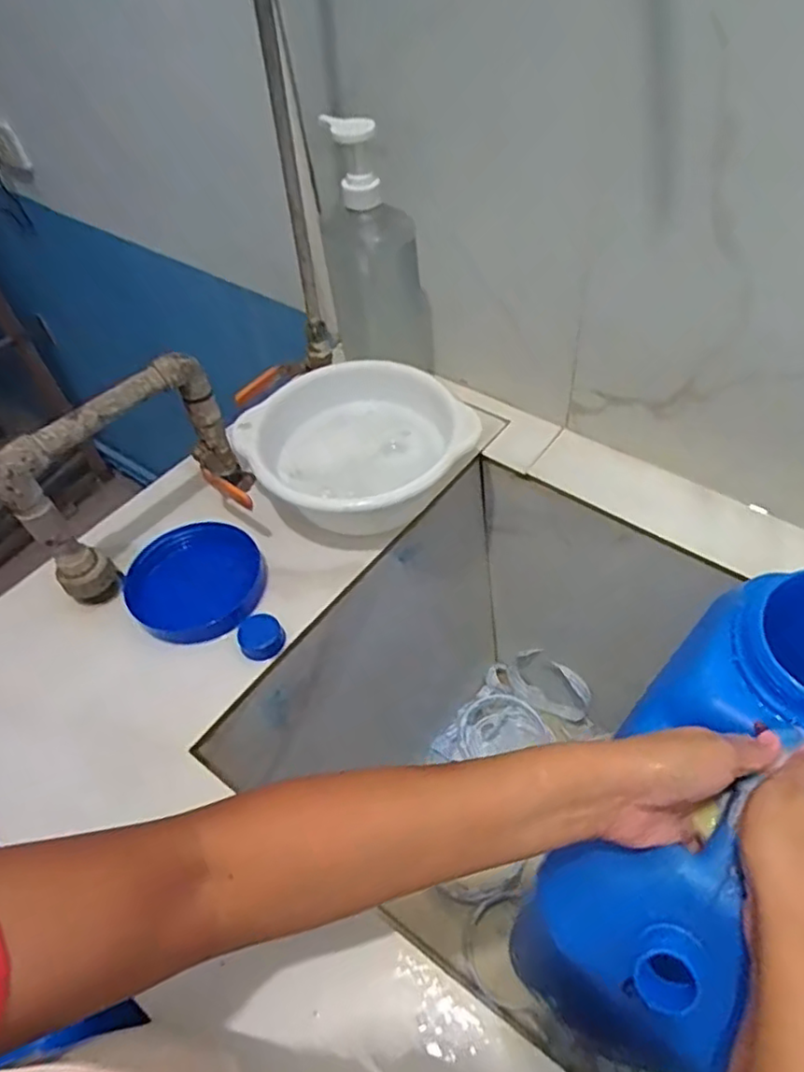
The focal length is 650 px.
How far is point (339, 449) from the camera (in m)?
0.614
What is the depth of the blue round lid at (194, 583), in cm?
60.6
